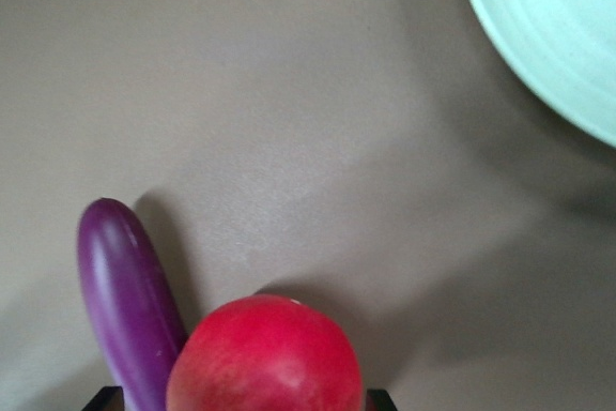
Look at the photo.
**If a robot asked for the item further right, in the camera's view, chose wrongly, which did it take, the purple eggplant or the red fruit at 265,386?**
the purple eggplant

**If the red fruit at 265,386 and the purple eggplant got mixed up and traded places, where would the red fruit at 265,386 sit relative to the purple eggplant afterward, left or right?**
left

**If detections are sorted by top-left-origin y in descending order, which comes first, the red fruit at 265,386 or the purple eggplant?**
the red fruit

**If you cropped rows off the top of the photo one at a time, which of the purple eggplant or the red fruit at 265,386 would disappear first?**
the purple eggplant

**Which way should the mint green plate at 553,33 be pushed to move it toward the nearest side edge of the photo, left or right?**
right

